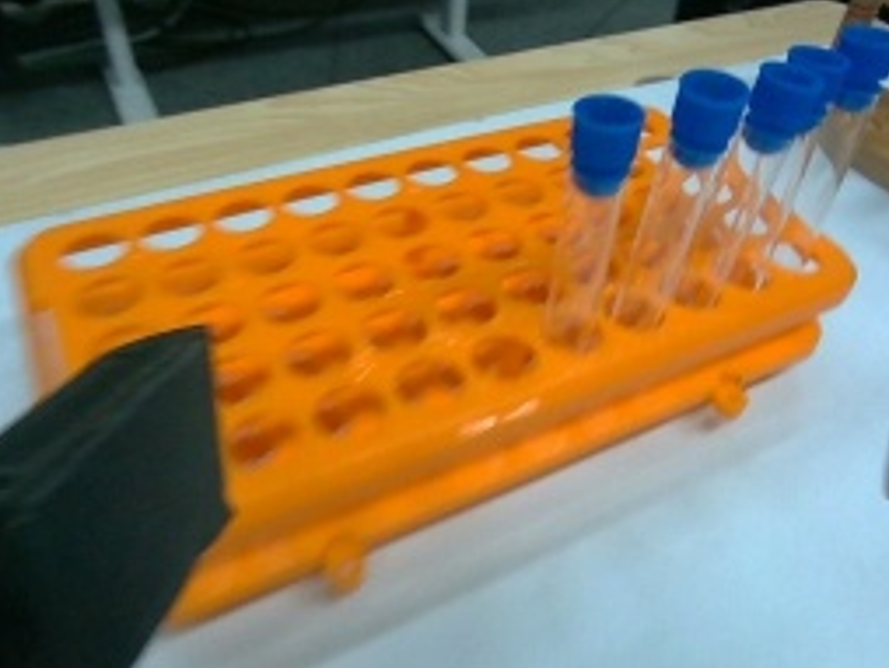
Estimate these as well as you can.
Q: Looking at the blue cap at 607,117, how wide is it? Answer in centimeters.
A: Something like 1.5 centimeters.
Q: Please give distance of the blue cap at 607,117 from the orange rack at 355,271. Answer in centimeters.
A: My estimate is 9.4 centimeters.
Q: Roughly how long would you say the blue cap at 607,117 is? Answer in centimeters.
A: It measures roughly 2.2 centimeters.
